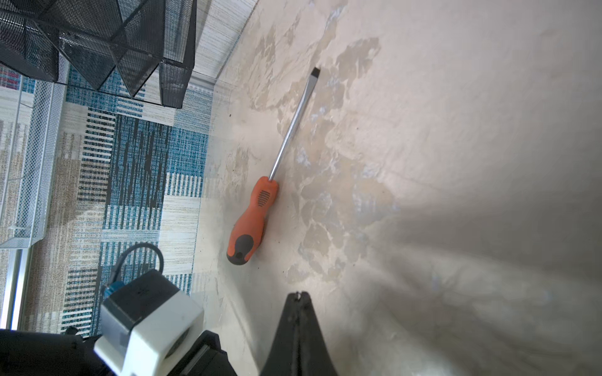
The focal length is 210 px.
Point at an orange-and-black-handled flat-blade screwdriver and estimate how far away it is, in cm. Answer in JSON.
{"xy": [245, 237], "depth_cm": 21.7}
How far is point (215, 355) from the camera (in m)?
0.169
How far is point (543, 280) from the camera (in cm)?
6.1
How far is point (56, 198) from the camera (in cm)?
56.7
